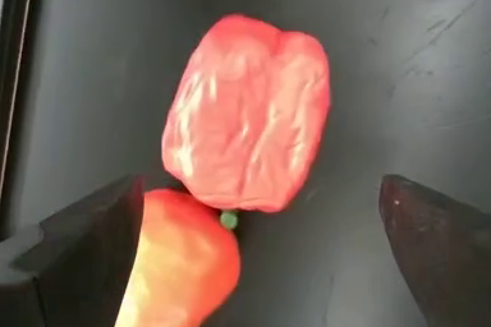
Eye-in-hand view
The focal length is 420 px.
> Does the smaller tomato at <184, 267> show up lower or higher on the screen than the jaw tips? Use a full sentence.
The smaller tomato at <184, 267> is lower in the picture.
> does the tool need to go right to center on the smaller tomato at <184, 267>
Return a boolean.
false
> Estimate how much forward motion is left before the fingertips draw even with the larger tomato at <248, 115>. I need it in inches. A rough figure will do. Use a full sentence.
Depth-wise, along the approach, the larger tomato at <248, 115> lies in front of the fingers by 2 in.
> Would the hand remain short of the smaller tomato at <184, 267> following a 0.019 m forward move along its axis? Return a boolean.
true
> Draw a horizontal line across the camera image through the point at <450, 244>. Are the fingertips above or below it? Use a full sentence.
In the camera image, the fingertips are above the point at <450, 244>.
